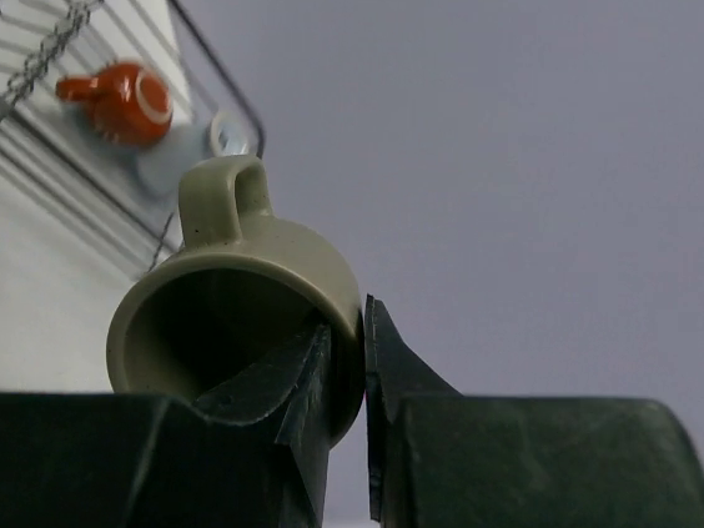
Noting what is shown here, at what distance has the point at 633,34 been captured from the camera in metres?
0.491

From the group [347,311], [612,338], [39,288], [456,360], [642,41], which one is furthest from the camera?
[456,360]

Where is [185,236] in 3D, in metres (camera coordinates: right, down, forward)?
(-0.042, -0.007, 0.124)

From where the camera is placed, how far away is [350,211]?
63.5cm

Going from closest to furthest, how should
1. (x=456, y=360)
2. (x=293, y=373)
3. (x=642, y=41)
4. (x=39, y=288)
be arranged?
(x=293, y=373)
(x=39, y=288)
(x=642, y=41)
(x=456, y=360)

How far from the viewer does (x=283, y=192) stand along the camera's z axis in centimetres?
66.2

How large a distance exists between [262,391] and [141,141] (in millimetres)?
488

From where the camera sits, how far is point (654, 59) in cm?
48.9

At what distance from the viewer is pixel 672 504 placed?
0.098ft

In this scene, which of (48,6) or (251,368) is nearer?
(251,368)

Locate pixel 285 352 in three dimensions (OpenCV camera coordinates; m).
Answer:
(-0.013, 0.018, 0.100)

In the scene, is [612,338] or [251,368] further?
[612,338]

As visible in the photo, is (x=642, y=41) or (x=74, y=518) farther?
(x=642, y=41)

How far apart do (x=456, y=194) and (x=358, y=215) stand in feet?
0.416

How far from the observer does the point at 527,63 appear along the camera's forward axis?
0.533 meters

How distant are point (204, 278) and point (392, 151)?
1.576 ft

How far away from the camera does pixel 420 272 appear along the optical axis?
24.29 inches

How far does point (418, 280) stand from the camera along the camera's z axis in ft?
2.030

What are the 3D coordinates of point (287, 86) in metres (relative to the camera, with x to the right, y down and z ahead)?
(-0.084, -0.231, 0.635)

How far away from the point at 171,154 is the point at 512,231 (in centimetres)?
39.2

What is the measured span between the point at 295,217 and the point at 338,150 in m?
0.109

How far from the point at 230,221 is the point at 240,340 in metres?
0.058

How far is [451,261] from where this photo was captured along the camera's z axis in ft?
1.973
